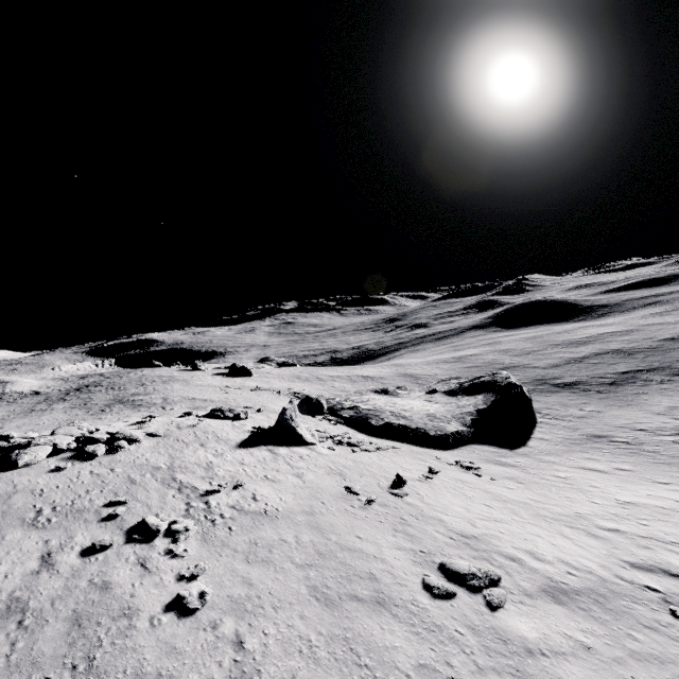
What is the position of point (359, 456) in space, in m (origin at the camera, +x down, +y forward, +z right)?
(8.40, 24.31, 1.41)

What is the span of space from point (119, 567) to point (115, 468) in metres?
7.34

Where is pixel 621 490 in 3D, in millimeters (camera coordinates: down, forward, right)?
(9282, 20844, 17294)

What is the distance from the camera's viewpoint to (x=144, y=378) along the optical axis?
62.7m

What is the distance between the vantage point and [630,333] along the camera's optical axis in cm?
7519

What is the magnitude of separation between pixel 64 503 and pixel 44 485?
1.83 meters

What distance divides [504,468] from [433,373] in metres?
46.8

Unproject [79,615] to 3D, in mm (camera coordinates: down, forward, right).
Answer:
(7683, 9438, -7240)

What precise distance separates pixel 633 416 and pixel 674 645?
3509 cm

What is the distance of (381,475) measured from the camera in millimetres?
20891

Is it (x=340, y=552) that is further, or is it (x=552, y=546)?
(x=552, y=546)

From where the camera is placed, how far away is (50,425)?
32.3m

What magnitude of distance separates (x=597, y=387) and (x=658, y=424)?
15390 millimetres

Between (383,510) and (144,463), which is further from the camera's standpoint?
(144,463)

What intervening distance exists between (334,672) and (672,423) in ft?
136

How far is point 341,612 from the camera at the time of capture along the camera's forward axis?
10.2 metres

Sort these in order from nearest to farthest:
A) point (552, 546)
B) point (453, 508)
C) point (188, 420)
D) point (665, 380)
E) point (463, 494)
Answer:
point (552, 546), point (453, 508), point (463, 494), point (188, 420), point (665, 380)

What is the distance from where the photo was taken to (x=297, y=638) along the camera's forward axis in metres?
9.28

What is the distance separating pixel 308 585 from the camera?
11188 mm

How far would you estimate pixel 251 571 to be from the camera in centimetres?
1161

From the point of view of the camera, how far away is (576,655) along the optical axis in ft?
30.9

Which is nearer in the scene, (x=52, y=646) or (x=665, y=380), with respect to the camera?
(x=52, y=646)

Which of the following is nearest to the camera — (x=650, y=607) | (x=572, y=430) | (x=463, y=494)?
(x=650, y=607)
